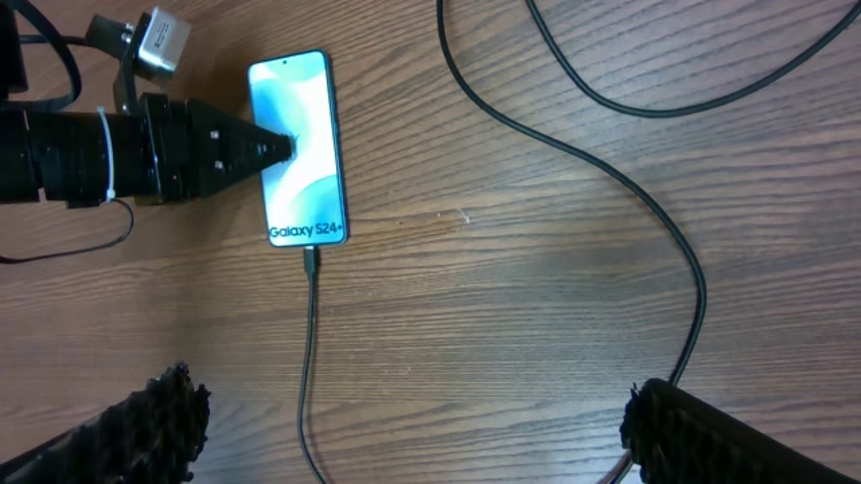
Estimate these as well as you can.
Input: Project the fingertip-to-phone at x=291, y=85 vector onto the approach axis: how long is it?
Output: 30.9 cm
Input: The gripper should point straight at the phone. How far must it move in each in-plane direction?
Output: Left 11.4 cm, up 3.8 cm
